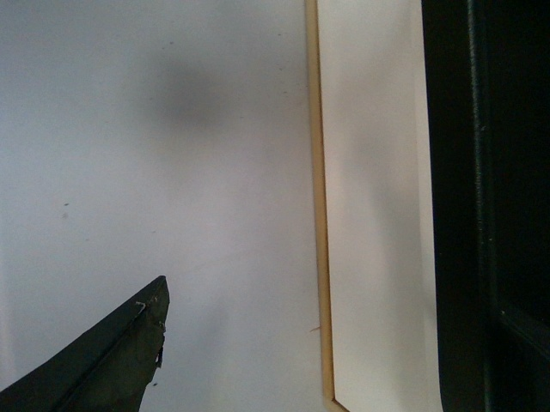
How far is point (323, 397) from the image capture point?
248 mm

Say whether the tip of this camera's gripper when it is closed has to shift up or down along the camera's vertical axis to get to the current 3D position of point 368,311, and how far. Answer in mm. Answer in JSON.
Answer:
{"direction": "down", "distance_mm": 37}

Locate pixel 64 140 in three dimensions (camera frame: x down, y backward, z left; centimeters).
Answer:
(-3.7, -18.1, 11.2)

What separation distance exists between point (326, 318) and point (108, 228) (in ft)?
0.51

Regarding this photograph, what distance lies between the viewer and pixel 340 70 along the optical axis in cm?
20.9

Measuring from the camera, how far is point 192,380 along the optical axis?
210 mm

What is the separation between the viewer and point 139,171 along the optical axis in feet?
0.65

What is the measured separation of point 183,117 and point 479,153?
0.17 metres

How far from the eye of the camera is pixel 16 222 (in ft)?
0.56

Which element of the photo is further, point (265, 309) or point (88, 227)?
point (265, 309)

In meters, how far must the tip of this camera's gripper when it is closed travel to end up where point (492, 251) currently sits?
0.05

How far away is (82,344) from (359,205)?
0.530 ft

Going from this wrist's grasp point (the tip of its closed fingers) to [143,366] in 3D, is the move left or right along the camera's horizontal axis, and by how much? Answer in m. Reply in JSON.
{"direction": "left", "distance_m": 0.041}

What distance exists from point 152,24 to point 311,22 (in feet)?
0.35

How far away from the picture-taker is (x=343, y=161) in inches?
8.40

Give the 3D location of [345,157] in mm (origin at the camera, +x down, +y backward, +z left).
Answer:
(-33, -211, -43)

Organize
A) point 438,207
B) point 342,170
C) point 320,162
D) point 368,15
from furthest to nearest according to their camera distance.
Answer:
1. point 320,162
2. point 342,170
3. point 368,15
4. point 438,207

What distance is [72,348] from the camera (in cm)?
7.1

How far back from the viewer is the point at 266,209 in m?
0.23

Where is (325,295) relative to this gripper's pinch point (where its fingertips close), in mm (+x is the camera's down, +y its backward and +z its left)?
(38, -141, -27)

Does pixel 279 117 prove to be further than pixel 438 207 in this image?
Yes

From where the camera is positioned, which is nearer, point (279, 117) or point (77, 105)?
point (77, 105)

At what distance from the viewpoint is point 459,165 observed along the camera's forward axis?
0.08 m

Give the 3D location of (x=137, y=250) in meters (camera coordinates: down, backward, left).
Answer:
(0.023, -0.196, 0.079)

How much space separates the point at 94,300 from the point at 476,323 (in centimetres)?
18.2

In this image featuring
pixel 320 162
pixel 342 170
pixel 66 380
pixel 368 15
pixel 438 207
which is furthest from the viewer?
pixel 320 162

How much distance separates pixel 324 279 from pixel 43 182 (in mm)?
180
